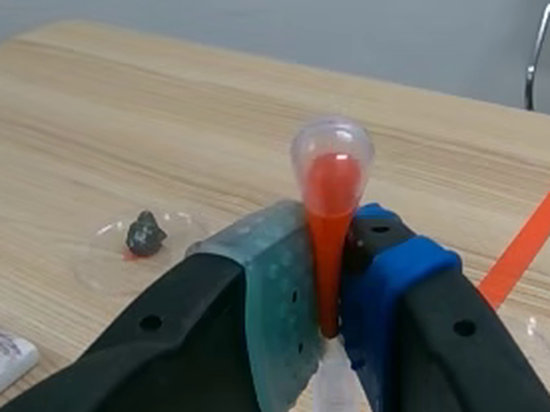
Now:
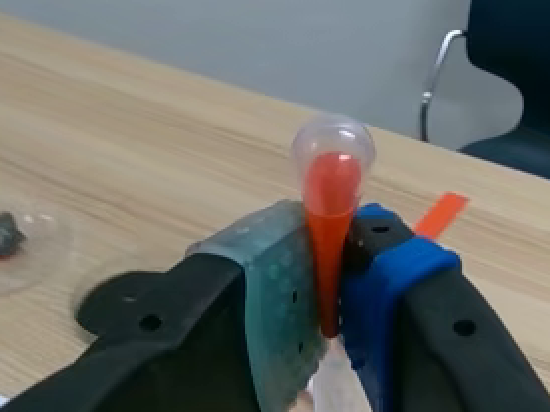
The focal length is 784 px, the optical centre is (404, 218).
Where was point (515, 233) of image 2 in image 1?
out of view
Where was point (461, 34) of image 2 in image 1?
out of view
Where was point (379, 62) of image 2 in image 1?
[478, 41]
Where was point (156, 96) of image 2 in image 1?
[271, 91]
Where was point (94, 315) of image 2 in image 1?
hidden
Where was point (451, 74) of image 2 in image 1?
out of view
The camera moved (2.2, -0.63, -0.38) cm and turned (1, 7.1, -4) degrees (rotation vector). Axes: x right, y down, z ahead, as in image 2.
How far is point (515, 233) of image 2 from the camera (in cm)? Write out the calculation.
In image 1: out of view, so can't triangulate
Depth: about 57.5 cm
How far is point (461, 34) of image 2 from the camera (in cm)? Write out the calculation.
In image 1: out of view, so can't triangulate
Depth: about 115.0 cm
